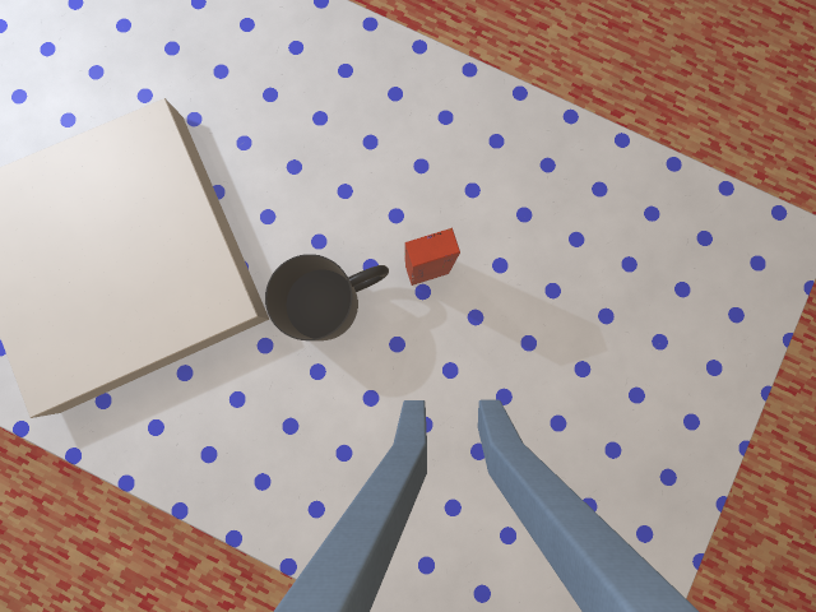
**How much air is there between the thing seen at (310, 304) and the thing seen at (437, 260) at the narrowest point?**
2 centimeters.

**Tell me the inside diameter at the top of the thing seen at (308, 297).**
7 centimeters.

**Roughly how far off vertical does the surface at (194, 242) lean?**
90°.

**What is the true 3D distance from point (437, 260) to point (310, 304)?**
16 centimeters.

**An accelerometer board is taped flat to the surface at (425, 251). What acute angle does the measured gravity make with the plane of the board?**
90°.

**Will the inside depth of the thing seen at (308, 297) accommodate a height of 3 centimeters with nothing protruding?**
Yep.

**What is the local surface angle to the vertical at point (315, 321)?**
90°.

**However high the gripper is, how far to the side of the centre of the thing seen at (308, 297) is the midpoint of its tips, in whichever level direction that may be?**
12 centimeters.

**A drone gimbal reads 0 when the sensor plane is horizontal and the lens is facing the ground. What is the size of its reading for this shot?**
6°.

